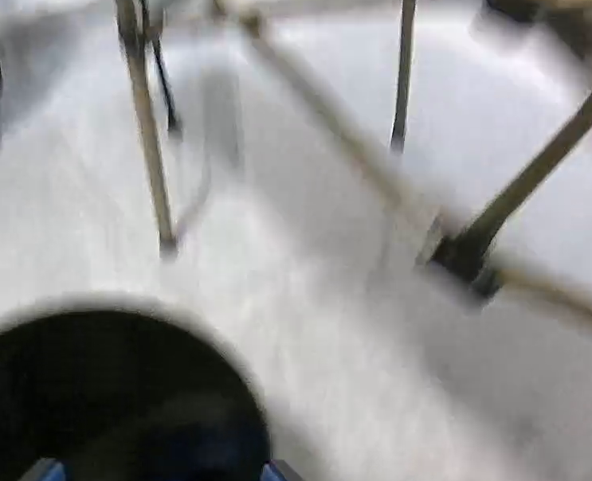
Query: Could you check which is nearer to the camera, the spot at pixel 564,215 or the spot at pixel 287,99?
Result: spot at pixel 564,215
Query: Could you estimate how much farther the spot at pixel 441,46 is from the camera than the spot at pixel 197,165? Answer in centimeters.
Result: 31.3
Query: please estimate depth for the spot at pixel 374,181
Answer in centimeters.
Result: 33.6
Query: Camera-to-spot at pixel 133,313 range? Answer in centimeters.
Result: 33.4
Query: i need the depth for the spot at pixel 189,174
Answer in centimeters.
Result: 88.5
